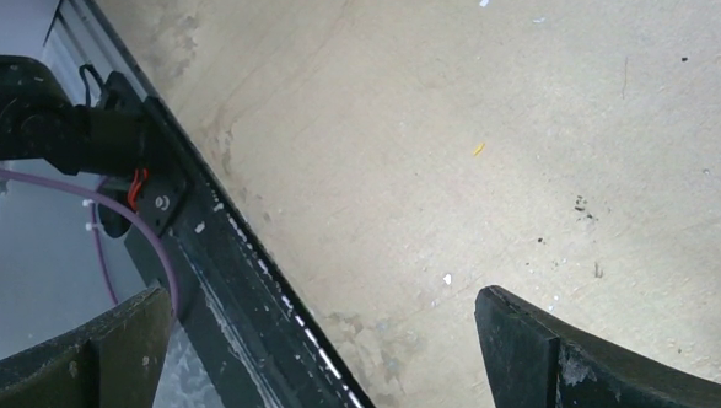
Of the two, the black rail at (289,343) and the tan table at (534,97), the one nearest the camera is the tan table.
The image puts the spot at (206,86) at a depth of 48.0 centimeters.
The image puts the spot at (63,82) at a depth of 64.6 centimeters.
